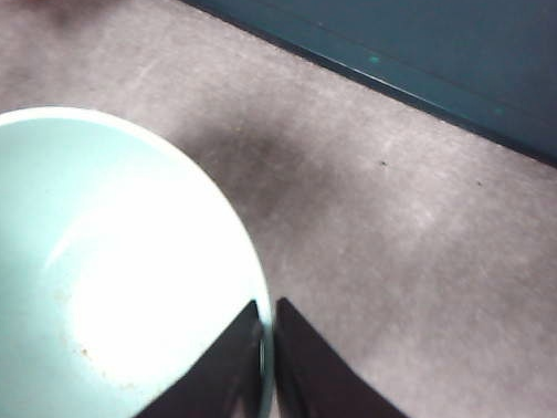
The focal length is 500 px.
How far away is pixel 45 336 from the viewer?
0.172 meters

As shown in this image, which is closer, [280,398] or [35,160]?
[280,398]

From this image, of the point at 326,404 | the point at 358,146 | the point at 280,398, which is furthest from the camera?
the point at 358,146

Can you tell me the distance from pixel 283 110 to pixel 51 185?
9.3 cm

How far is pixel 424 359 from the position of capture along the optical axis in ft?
0.581

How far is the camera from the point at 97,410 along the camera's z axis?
0.167 metres

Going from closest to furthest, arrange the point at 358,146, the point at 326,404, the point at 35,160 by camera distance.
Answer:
the point at 326,404
the point at 35,160
the point at 358,146

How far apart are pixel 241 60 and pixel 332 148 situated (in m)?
0.055

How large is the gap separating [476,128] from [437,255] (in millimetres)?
48

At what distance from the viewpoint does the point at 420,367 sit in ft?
0.581

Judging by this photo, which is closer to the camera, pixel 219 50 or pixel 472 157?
pixel 472 157

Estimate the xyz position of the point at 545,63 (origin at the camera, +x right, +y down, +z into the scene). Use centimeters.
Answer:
(9.6, -5.2, 18.1)

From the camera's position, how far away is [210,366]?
89 millimetres

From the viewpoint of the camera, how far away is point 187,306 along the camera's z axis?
0.549 ft

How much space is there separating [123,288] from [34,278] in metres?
0.030

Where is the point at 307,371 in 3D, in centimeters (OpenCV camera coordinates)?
(0.5, 2.8, 8.7)

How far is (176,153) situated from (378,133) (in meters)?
0.099

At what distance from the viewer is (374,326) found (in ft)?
0.596

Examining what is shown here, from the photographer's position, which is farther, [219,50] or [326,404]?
[219,50]

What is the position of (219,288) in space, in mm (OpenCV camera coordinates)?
(-19, 26, 161)

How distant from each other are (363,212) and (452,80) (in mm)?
59

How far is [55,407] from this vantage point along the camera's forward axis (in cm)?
16.5

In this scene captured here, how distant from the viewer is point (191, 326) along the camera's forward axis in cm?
16.6
